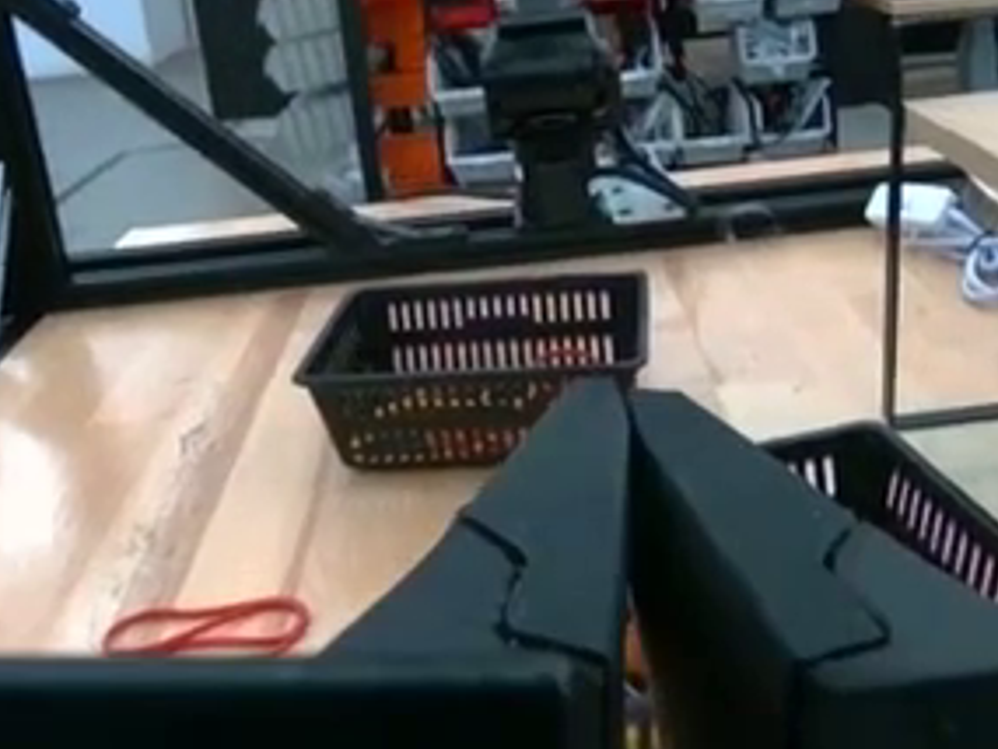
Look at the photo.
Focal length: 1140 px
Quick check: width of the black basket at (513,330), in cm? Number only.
15.0
